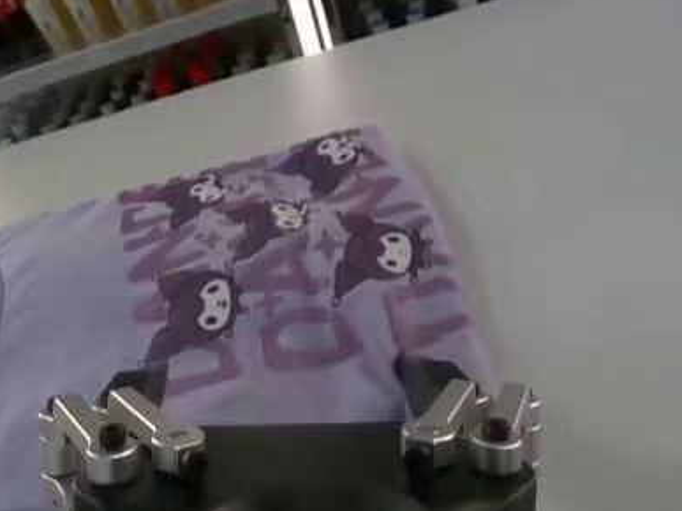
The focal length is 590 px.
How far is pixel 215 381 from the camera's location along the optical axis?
249mm

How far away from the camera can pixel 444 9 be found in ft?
3.430

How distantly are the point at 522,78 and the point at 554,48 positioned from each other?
39mm

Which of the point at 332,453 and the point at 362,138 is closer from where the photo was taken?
the point at 332,453

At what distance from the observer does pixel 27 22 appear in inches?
38.46

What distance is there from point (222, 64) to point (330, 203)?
940 mm

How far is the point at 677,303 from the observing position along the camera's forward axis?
0.233 m

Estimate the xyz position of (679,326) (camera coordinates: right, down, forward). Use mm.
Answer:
(121, 26, 226)

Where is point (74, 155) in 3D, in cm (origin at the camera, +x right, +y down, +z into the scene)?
(-23.1, -8.7, 48.2)

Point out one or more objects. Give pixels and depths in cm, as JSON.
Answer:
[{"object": "shirt", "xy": [231, 296], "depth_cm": 27.2}]

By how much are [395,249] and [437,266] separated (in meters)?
0.021

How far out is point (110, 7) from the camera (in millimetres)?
977

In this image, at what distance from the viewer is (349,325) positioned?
253mm

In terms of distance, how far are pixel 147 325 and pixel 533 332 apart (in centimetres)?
17.2

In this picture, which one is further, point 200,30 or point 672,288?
point 200,30

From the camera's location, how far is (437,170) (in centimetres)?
33.4

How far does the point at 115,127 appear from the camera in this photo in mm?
503
